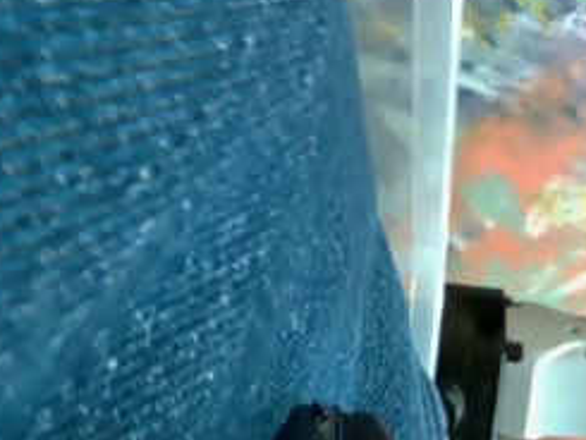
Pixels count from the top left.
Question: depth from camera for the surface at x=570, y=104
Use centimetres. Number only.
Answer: 75.4

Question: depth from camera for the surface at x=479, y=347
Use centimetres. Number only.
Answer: 37.3

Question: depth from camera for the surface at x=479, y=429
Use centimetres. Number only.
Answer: 38.3

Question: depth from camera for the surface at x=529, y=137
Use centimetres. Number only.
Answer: 77.6

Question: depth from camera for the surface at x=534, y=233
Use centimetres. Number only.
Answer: 81.2

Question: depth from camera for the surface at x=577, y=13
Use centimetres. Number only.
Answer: 72.0

